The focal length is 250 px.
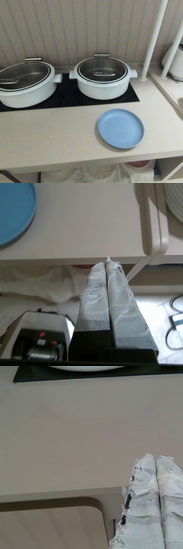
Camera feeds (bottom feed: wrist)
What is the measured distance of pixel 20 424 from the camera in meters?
0.45

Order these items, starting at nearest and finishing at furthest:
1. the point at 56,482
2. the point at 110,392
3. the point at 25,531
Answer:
the point at 56,482, the point at 25,531, the point at 110,392

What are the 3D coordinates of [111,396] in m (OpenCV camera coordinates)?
(0.039, -0.110, 0.471)

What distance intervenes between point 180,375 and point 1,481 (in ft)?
1.24

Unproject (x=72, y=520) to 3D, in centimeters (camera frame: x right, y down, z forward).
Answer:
(-2.6, 9.3, 37.5)

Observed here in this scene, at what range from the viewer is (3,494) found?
349mm

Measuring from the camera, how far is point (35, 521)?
0.38 m

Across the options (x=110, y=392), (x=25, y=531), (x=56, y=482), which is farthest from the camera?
(x=110, y=392)

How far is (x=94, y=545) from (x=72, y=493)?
5.69 inches

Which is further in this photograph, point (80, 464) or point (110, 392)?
point (110, 392)

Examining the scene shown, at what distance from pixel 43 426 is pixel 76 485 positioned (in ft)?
0.46

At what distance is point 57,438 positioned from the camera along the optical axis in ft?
1.35

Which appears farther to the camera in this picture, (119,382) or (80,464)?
(119,382)

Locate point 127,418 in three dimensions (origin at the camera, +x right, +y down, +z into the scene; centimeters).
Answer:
(6.1, -6.4, 42.2)

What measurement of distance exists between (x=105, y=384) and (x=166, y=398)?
12.1 centimetres

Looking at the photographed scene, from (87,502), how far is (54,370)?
0.32 metres

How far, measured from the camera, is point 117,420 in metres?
0.42

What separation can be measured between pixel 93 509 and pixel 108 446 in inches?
3.78

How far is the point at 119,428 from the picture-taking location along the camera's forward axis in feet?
1.34

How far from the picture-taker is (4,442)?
1.381 feet

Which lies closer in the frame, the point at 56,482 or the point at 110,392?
the point at 56,482

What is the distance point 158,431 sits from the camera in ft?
1.29

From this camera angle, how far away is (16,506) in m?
0.36
